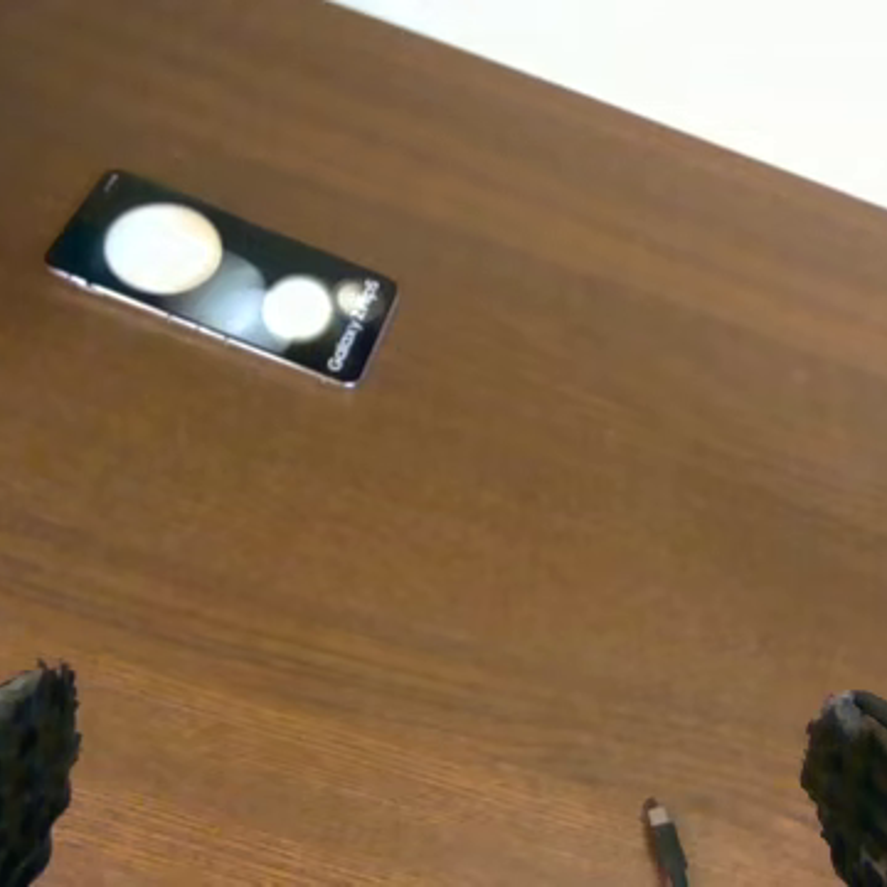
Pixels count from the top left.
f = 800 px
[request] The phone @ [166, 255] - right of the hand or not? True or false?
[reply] false
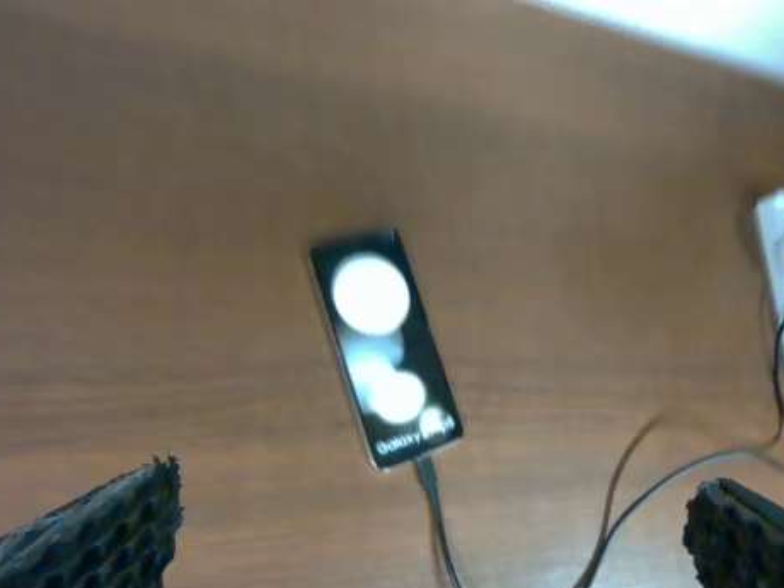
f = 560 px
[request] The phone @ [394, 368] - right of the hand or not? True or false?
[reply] false
